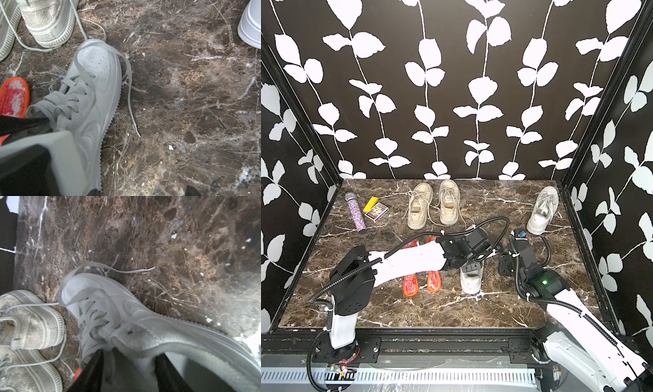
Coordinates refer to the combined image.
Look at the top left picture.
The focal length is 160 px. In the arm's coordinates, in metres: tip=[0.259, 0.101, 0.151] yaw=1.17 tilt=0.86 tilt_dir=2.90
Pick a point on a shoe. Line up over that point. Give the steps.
Shoe: at (91, 84)
Where the gripper would land: (159, 182)
Error right in the picture ≈ -0.080 m
Error up in the picture ≈ 0.112 m
Picture right, in the arm's axes = (cos(yaw), sin(yaw)) = (cos(1.17), sin(1.17)) = (0.390, 0.921)
Picture up, in the arm's axes = (-sin(yaw), cos(yaw)) = (-0.921, 0.390)
Move = error right × picture right + error up × picture up = -0.080 × (0.390, 0.921) + 0.112 × (-0.921, 0.390) = (-0.134, -0.030) m
Goal = tip + move = (0.259, 0.101) + (-0.134, -0.030) = (0.125, 0.071) m
Distance to move = √((-0.134)² + (-0.030)²) = 0.137 m
Lined up before moving (within 0.02 m)? 0.137 ≥ 0.02, so no
